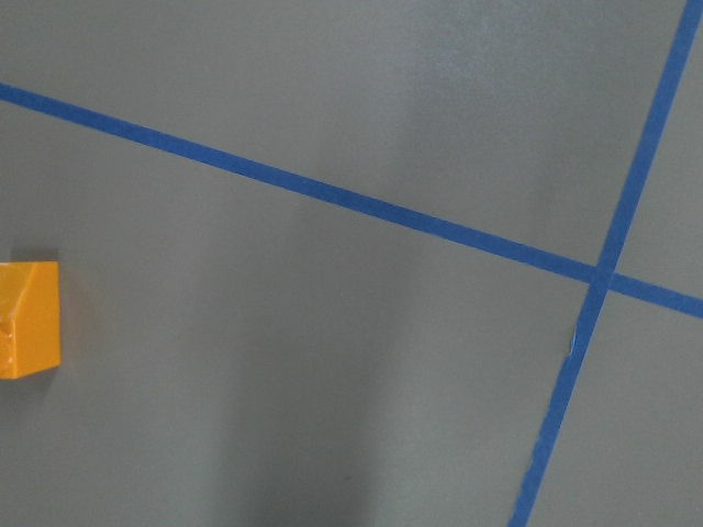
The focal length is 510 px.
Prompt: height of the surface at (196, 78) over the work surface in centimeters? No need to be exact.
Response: approximately 0 cm

